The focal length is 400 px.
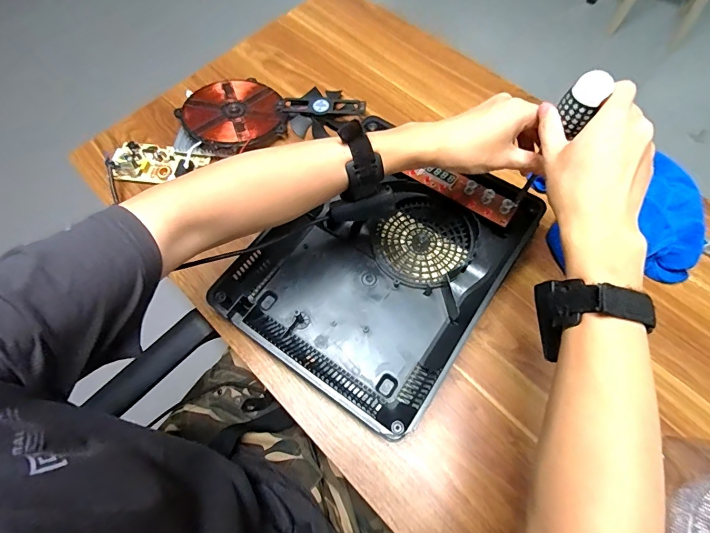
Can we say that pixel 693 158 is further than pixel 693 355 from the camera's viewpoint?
Yes

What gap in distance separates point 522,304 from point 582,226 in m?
0.22

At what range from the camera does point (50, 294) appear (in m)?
0.27

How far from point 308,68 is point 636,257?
60.2 cm

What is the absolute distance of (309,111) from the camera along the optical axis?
623 mm

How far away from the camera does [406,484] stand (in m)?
0.42

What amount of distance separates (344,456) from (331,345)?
12.3 cm

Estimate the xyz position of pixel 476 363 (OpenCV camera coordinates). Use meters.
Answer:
(0.145, 0.115, 0.472)

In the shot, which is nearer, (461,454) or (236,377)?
(461,454)

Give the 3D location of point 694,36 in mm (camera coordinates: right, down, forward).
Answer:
(1490, -1007, 1735)

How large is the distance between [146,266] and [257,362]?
216 mm

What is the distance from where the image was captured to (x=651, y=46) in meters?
1.78

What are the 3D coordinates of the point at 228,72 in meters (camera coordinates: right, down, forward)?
(-0.226, -0.347, 0.711)

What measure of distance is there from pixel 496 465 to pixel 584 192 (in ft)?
0.97

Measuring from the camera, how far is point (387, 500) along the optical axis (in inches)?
16.52

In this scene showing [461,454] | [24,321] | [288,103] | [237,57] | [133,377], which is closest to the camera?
[24,321]

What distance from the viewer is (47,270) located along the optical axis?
272 mm

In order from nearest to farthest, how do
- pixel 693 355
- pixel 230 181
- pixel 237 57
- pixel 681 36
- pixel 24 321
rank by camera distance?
pixel 24 321
pixel 230 181
pixel 693 355
pixel 237 57
pixel 681 36

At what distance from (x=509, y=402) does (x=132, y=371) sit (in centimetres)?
50.6

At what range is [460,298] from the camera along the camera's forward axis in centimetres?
48.5

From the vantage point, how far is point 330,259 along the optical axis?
0.51 meters

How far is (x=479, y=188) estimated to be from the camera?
0.50 m

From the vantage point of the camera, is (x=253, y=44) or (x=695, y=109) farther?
(x=695, y=109)
